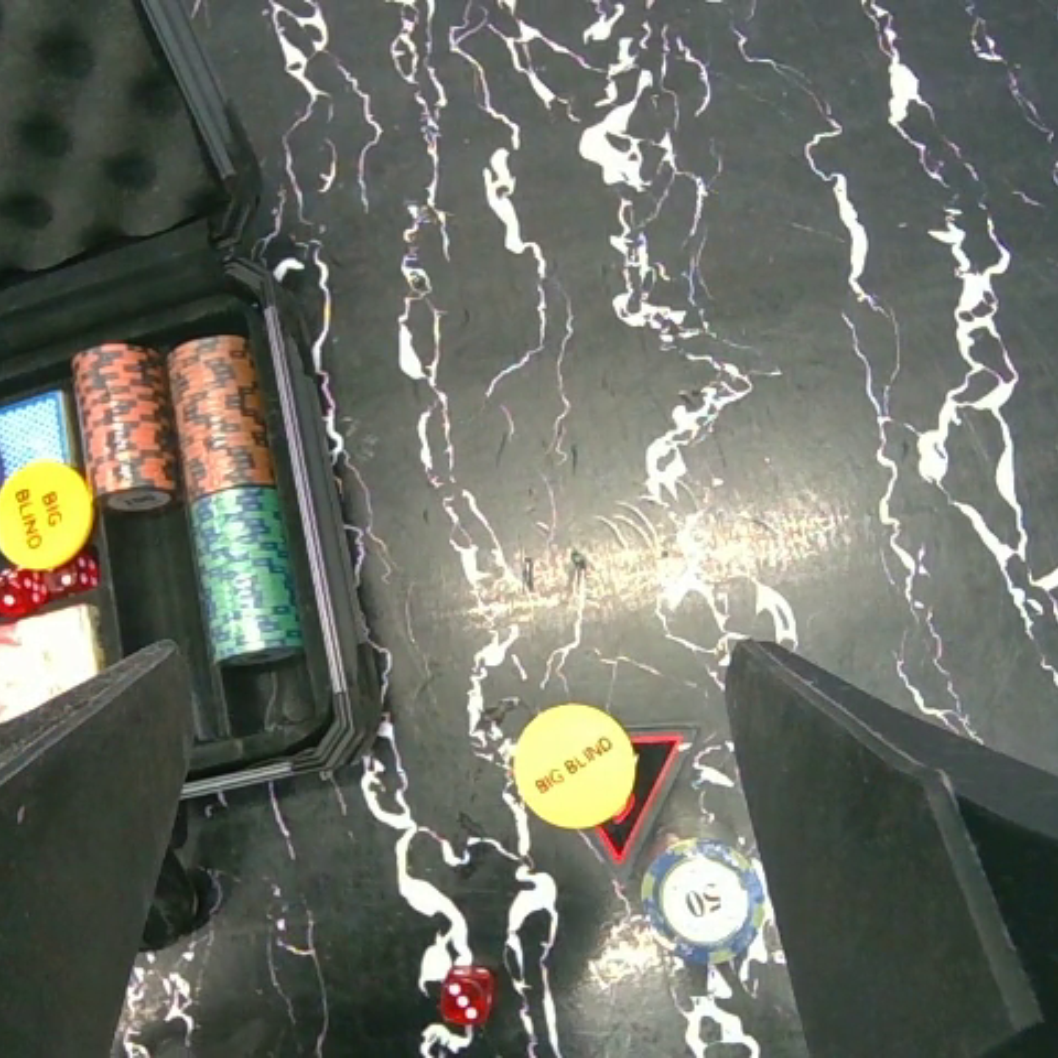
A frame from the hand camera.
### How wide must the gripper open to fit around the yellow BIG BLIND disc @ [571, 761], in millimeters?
48 millimeters

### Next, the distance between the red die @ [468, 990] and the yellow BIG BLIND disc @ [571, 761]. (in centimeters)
9.8 centimeters

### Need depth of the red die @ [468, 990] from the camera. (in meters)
0.374 meters

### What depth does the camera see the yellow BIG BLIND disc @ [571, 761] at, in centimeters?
37.9 centimeters

